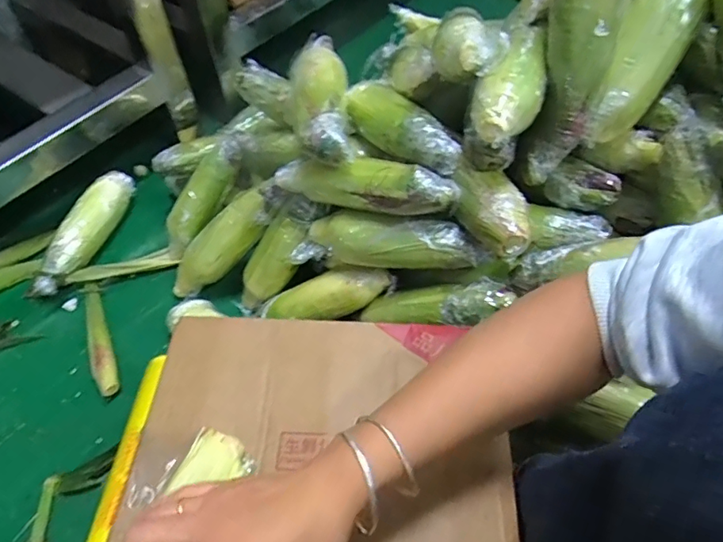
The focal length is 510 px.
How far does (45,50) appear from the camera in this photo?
3.517 ft

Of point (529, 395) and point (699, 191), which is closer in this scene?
point (529, 395)

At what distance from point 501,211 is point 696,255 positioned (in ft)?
0.752

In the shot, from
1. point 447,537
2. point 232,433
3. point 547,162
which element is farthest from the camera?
point 547,162

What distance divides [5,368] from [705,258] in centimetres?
80.3

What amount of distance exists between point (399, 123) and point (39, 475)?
0.584 metres

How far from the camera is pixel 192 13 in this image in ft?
2.716

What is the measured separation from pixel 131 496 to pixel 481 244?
1.269ft

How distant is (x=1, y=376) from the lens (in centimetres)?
69.0

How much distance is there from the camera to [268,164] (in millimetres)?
710

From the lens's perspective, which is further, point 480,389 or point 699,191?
point 699,191

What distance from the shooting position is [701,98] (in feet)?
1.678

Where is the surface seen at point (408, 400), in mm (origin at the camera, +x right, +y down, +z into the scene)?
(30, 83, 330)

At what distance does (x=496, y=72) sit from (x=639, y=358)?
11.69 inches

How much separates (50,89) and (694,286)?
2.887ft

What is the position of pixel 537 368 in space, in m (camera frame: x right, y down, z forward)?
(0.109, 0.061, 0.318)

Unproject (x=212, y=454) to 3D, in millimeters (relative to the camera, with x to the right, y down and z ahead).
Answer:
(-109, 133, 374)

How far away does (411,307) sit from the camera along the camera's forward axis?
0.587 meters

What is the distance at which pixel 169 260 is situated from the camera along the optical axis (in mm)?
774

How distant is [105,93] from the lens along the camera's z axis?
81.5cm

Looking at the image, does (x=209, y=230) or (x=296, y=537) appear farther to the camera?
(x=209, y=230)

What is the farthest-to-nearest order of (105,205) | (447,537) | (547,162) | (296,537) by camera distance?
(105,205) > (547,162) > (447,537) > (296,537)

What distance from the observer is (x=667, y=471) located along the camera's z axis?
0.188m
